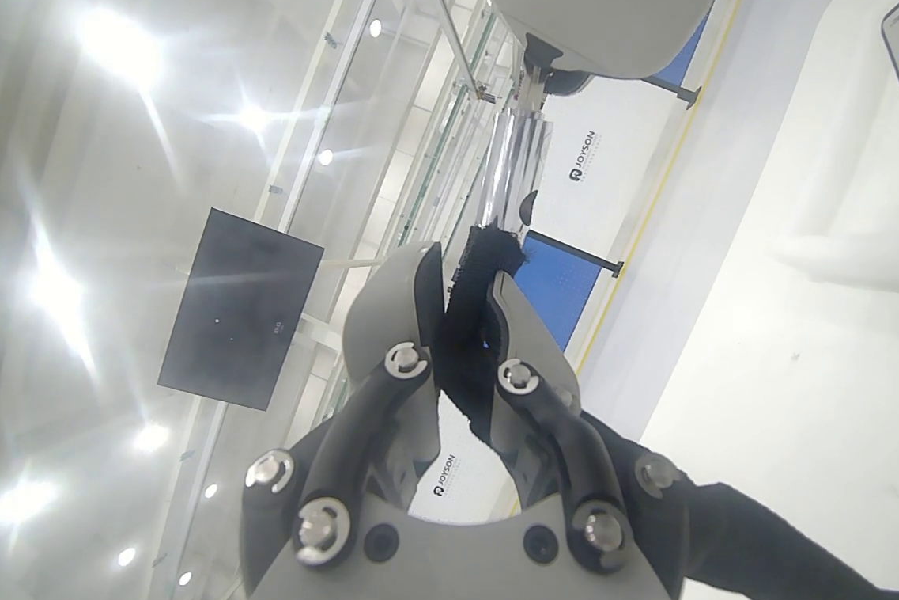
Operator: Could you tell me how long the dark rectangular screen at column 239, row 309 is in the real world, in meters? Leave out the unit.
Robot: 1.49
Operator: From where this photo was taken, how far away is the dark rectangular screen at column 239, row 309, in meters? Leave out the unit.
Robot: 3.06
